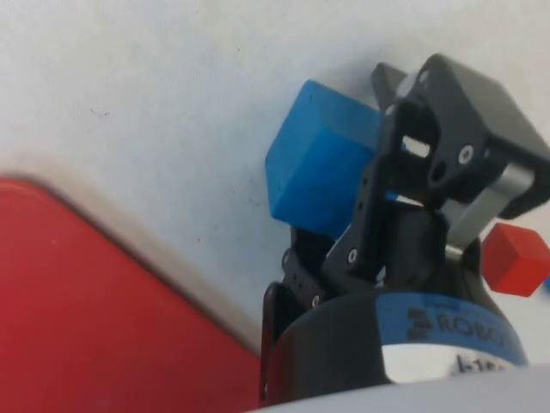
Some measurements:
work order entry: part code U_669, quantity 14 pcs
Which has the lower depth value, the point at <74, 318> or the block at <318, 163>? Tell me briefly.
Should be the block at <318, 163>.
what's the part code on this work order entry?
U_669
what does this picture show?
a black robot gripper at a blue block over a pale surface, with something big and red off to the left.
what depth is the point at <191, 73> at
Tell me briefly.
23.7 cm, roughly.
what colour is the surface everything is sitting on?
white or pale grey
Which is the far one, the tray at <87, 310> or the point at <114, 176>? Answer in a sentence.
The more distant is the tray at <87, 310>.
From where this photo was taken, how far away is the point at <185, 330>? Tell me briefly.
Roughly 34.6 cm.
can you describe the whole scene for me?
a dark robot gripper reaches in from the lower right, with its fingers around a blue block. a small red block sits off to the right, and a large, flat red object fills the lower left corner. the surface underneath is pale and mostly bare.
